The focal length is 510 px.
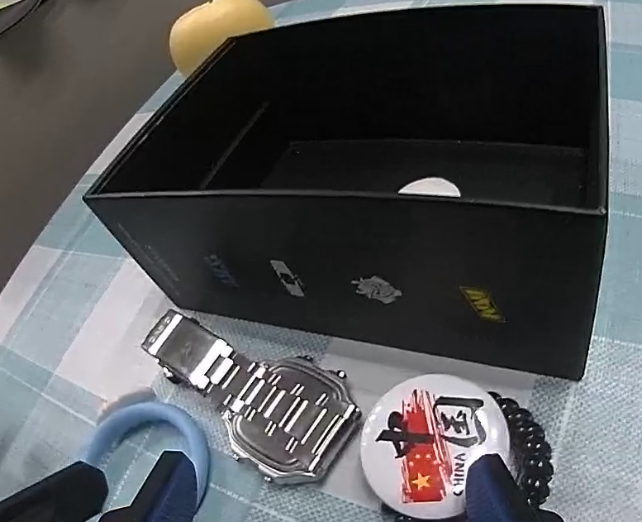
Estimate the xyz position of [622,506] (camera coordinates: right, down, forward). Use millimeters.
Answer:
(84, 66, 111)

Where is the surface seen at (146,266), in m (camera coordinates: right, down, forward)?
(-0.072, 0.001, 0.203)

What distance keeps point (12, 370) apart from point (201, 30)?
0.241 metres

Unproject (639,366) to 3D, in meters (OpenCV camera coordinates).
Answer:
(0.101, 0.031, 0.136)

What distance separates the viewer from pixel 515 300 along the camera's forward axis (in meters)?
0.125

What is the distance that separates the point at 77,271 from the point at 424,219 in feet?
0.773

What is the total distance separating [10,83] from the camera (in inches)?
13.78

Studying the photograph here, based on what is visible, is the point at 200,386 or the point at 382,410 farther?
the point at 200,386

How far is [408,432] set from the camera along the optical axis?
13.4 cm

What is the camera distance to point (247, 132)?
0.247 metres

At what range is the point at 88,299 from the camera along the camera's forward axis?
257 mm

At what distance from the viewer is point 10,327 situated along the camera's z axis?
27.4 centimetres

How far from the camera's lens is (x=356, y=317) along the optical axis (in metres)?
0.166

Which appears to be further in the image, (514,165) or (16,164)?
(16,164)

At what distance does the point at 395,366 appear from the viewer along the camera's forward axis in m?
0.168

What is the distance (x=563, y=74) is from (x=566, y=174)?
43mm

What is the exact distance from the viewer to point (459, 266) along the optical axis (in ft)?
0.407

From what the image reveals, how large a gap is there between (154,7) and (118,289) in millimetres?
352

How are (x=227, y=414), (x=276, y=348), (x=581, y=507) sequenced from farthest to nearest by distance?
1. (x=276, y=348)
2. (x=227, y=414)
3. (x=581, y=507)

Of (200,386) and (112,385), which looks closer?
(200,386)

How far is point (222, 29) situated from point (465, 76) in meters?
0.180

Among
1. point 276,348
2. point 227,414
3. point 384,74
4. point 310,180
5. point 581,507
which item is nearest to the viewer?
point 581,507

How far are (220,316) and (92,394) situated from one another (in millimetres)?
71
